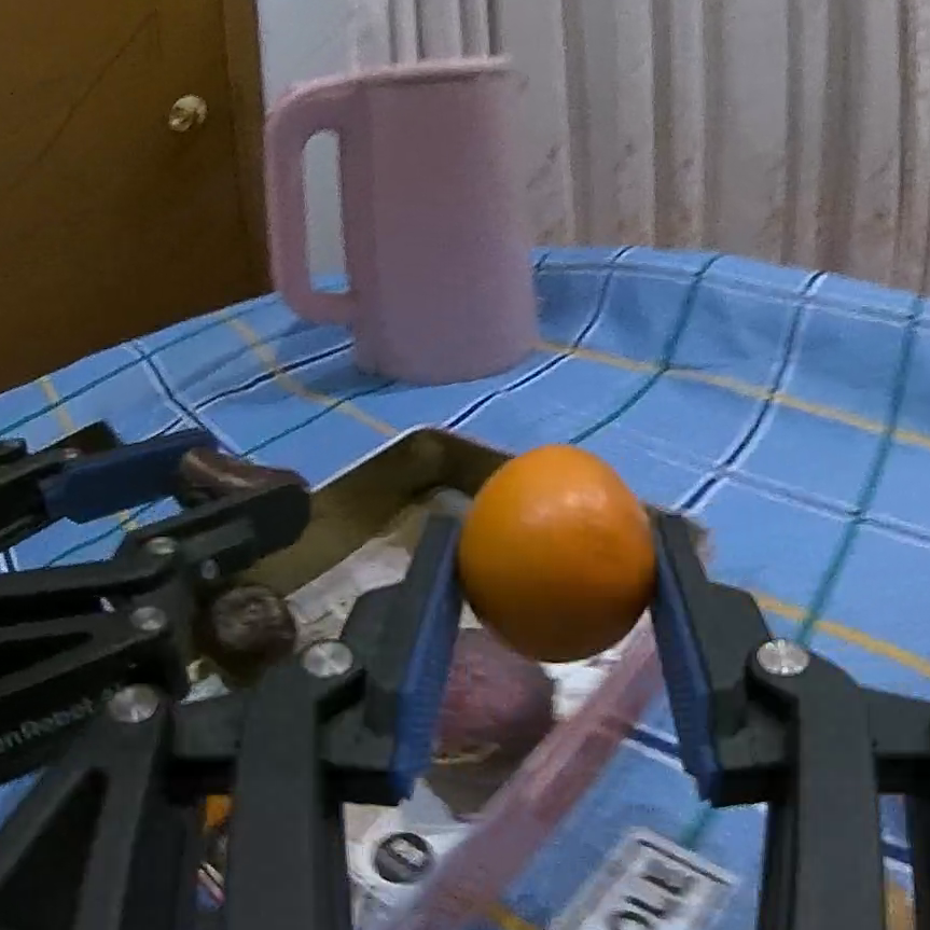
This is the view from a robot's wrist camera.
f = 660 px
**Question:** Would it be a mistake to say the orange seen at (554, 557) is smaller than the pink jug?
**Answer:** No

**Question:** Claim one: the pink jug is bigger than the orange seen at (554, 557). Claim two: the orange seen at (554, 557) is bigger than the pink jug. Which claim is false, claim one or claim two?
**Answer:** Claim two

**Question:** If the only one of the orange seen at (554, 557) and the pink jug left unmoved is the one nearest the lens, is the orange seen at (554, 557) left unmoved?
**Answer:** Yes

